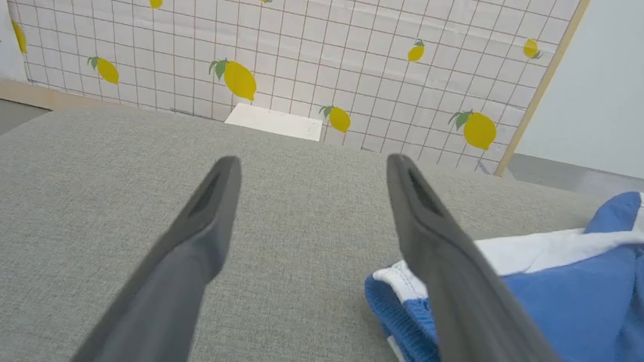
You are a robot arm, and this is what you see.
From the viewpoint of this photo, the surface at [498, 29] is 75.5 cm away.
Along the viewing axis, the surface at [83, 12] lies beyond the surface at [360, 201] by 46.9 cm.
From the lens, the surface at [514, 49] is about 77.8 cm away.
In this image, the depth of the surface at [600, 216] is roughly 32.4 cm.
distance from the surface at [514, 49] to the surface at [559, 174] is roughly 52.7 cm
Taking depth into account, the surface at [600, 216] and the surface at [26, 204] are 45.4 cm apart.
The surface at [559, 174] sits 112.9 cm from the camera.
